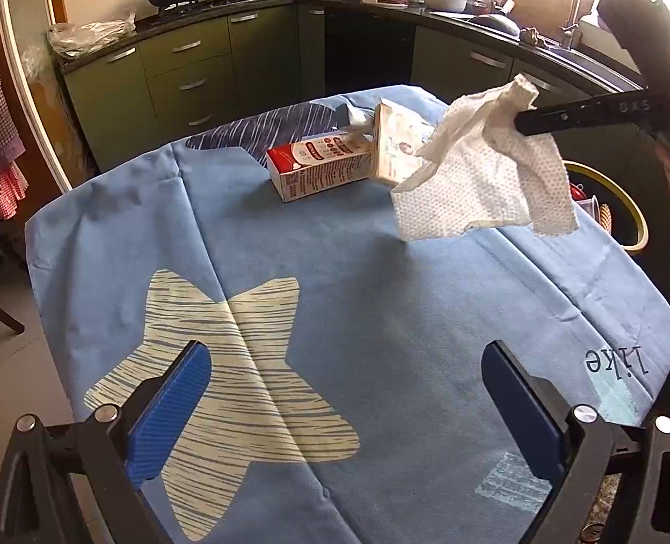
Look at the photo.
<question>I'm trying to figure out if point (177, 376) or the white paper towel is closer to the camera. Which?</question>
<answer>Point (177, 376)</answer>
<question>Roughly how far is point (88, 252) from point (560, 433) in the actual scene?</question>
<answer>411 millimetres</answer>
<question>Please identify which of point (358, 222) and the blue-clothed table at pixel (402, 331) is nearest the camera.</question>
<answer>The blue-clothed table at pixel (402, 331)</answer>
